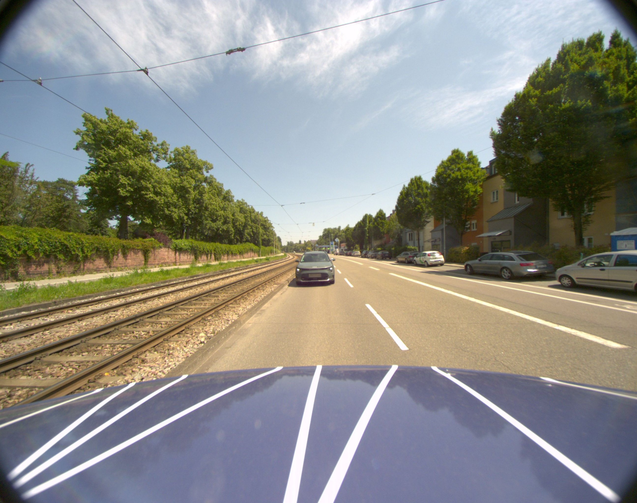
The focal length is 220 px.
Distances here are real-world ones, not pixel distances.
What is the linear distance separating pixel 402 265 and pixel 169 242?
25.0 meters

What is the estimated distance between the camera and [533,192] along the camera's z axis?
1437cm

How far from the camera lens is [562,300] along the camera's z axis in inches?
293

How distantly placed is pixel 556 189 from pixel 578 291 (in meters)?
7.02

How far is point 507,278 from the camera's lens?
12044 mm

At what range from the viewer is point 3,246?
33.9ft

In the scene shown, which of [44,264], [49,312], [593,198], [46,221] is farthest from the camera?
[46,221]

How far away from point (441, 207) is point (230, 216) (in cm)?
3614

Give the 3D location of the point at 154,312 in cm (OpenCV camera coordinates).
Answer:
(-491, 173, 667)

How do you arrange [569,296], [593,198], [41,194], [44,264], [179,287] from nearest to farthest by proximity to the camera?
[569,296]
[179,287]
[44,264]
[593,198]
[41,194]

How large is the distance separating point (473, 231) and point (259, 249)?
48.4 meters

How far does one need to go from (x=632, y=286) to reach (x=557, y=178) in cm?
775

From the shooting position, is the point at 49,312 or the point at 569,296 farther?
the point at 569,296

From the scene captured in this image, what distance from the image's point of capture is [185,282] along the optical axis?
13190mm

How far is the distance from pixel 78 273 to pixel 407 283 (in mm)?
19480

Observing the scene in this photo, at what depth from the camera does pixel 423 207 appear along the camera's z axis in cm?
3248

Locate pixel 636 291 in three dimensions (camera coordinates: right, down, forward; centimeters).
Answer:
(1039, 123, 734)

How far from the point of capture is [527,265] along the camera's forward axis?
36.7ft

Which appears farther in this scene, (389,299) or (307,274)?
(307,274)

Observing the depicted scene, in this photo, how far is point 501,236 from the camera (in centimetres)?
1826

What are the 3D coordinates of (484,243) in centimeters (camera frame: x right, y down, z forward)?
(1849, -122, 2519)

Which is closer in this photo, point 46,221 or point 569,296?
point 569,296

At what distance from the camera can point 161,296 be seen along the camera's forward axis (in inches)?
366
